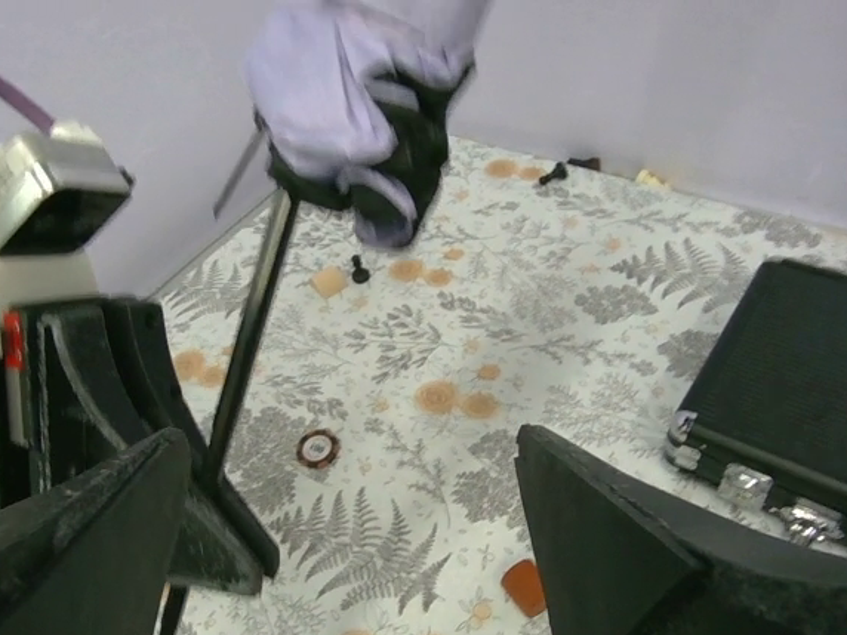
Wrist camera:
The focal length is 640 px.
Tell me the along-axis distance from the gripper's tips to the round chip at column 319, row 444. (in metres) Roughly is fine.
0.24 metres
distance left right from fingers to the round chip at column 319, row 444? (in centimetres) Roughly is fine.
3 centimetres to the left
